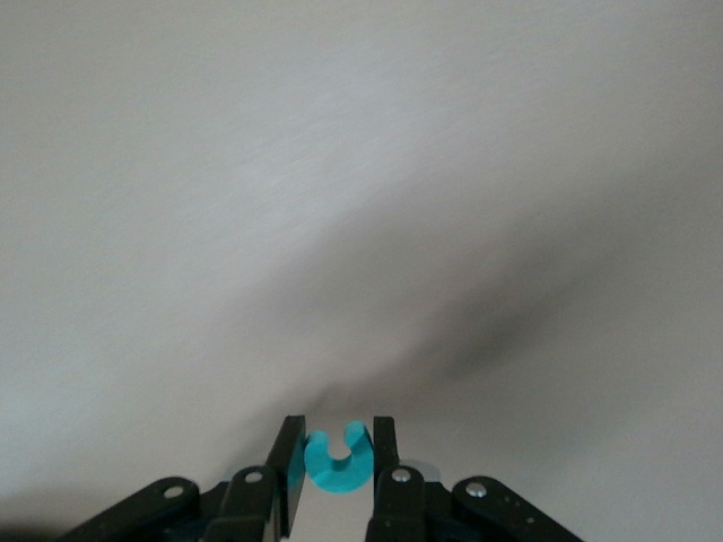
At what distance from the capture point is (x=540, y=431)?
0.199 m

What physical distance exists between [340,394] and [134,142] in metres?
0.142

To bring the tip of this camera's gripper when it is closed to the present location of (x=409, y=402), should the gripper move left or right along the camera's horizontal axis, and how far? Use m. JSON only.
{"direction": "right", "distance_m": 0.031}

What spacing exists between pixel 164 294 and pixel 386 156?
0.380 feet

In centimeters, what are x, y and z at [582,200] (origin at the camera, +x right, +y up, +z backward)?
(9.2, 3.2, -18.4)

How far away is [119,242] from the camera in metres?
0.193

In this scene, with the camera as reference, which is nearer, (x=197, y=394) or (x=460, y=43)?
(x=460, y=43)

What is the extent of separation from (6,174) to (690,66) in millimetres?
292

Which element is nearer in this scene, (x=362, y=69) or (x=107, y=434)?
(x=362, y=69)

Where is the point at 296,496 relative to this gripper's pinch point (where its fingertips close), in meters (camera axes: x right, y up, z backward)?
(-0.012, -0.011, 0.021)

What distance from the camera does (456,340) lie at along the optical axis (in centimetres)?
19.4

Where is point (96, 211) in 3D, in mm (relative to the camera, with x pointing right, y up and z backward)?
(-118, 28, -192)

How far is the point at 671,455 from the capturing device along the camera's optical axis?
0.651 feet

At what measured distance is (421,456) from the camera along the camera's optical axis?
0.203 metres

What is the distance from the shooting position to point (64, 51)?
18.3 centimetres

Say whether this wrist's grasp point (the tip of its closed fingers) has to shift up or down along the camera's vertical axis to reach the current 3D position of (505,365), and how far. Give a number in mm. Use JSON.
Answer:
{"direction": "up", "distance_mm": 22}

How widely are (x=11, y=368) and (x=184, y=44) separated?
0.168 meters

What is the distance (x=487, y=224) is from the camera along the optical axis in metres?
0.187

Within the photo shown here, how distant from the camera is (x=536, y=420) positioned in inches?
7.80

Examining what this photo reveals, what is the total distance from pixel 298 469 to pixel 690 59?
0.218 meters

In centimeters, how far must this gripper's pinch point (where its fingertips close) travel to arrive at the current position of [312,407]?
3.9

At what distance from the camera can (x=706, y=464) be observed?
198 millimetres

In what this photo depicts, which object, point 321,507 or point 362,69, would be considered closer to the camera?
point 362,69

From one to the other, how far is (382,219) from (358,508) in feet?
0.450

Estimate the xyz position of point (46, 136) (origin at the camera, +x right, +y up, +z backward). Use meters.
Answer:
(-0.138, 0.061, -0.188)
